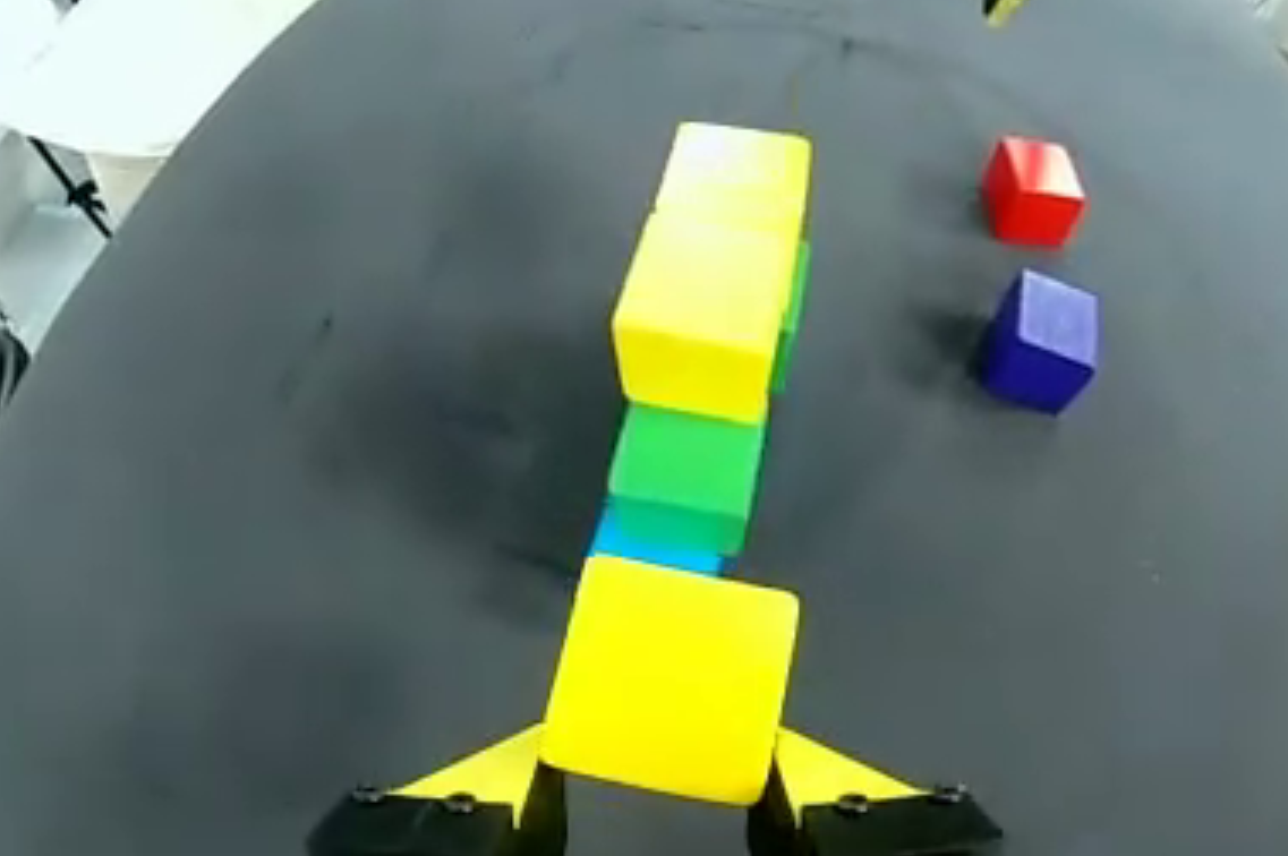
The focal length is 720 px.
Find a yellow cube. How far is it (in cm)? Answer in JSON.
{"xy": [674, 677], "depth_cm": 9.4}
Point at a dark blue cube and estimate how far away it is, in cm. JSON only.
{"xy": [1038, 337], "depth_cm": 19.8}
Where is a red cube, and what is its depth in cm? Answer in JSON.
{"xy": [1031, 188], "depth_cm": 22.6}
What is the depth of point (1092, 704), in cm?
18.1
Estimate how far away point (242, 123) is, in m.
0.317
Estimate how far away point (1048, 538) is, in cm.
20.4
